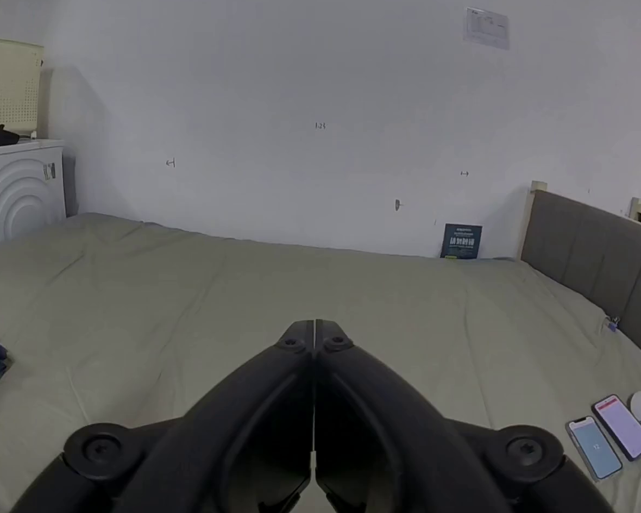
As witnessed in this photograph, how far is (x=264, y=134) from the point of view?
3.718 feet

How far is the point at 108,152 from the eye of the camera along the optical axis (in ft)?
3.912

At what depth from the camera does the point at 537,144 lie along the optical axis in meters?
1.073

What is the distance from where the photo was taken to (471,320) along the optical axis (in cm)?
73.4

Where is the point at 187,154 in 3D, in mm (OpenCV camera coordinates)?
(-568, -415, 1177)

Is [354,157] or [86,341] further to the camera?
[354,157]

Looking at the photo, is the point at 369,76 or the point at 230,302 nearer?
the point at 230,302

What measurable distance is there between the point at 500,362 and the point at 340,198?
841mm

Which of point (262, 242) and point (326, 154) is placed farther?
point (262, 242)

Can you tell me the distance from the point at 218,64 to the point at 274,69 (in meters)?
0.246

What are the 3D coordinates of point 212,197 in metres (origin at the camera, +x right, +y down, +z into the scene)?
(-0.458, -0.239, 1.236)

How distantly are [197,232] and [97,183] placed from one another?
26.00 inches

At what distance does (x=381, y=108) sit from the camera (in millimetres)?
1074

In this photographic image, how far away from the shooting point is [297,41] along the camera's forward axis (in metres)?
0.990

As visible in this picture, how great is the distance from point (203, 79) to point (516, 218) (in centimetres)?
148.9

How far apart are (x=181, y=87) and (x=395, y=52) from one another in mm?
902

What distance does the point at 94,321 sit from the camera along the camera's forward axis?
564mm

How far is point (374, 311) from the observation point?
0.779m

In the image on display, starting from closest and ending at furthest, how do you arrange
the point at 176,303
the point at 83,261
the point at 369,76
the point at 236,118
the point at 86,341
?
1. the point at 86,341
2. the point at 176,303
3. the point at 83,261
4. the point at 369,76
5. the point at 236,118

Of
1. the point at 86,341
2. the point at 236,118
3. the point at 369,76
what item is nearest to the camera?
the point at 86,341

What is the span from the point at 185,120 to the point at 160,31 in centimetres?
45.1

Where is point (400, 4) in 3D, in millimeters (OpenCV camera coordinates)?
(329, -976, 904)

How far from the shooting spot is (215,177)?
3.954ft
